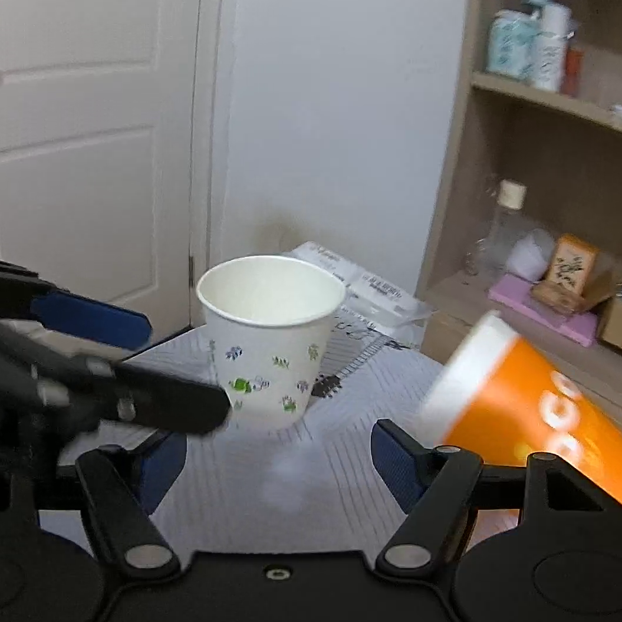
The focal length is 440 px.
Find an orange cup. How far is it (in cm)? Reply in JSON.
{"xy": [496, 402], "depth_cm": 17.4}
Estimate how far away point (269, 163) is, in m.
1.164
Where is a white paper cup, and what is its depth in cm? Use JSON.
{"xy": [267, 306], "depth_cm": 24.5}
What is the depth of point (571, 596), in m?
0.040
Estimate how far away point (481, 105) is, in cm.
48.1
